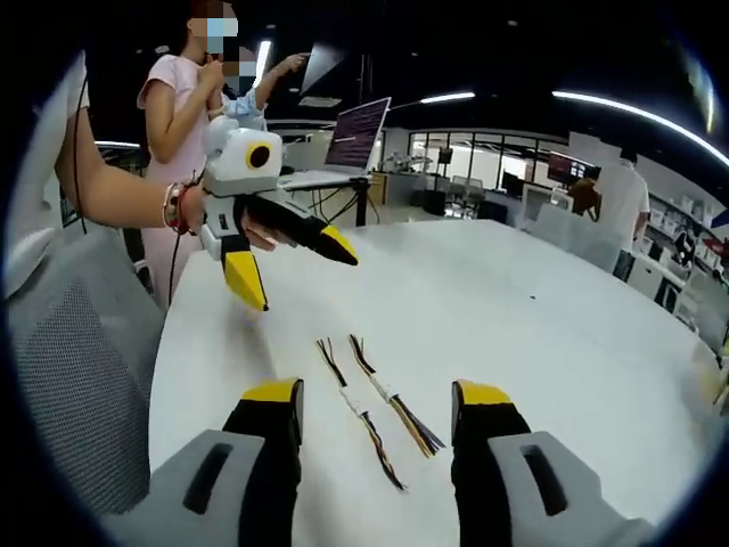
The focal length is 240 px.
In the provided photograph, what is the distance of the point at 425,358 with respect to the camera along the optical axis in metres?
0.251

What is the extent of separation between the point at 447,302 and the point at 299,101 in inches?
245.78

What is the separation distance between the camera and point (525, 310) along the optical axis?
347 millimetres

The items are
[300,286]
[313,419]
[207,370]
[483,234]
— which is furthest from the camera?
[483,234]

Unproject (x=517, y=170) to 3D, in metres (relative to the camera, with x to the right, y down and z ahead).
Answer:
(3.431, -2.557, 4.564)

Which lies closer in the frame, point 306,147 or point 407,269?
point 407,269

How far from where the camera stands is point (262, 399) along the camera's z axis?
8.3cm

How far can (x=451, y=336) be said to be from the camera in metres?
0.287

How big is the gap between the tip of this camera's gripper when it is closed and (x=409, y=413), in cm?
8.6

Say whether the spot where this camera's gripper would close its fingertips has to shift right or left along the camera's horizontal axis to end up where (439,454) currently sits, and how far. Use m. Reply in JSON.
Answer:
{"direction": "right", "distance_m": 0.041}

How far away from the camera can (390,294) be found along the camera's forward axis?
0.371m

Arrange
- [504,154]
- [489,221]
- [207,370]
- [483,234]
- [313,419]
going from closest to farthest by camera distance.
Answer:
1. [313,419]
2. [207,370]
3. [483,234]
4. [489,221]
5. [504,154]

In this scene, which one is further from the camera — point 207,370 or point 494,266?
point 494,266

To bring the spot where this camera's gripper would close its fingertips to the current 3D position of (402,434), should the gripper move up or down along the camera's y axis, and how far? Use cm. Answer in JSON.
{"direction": "down", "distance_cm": 7.5}

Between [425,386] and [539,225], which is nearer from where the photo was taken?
[425,386]

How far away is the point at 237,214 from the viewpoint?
198mm

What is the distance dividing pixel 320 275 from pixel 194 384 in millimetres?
277

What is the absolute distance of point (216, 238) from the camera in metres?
0.167

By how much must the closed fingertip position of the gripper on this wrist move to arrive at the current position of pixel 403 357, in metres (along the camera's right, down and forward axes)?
(0.022, 0.032, 0.126)

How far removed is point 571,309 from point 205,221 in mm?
583

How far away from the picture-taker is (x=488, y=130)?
15.148ft

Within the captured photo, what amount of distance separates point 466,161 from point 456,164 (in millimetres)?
290

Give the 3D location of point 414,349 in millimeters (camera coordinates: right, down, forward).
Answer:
(47, 82, 265)

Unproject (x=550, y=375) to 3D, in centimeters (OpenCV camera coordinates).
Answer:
(21.6, 11.9, 21.6)

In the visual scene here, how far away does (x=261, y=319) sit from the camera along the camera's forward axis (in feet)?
0.949

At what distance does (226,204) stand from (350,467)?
0.817ft

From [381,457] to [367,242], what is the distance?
0.498 m
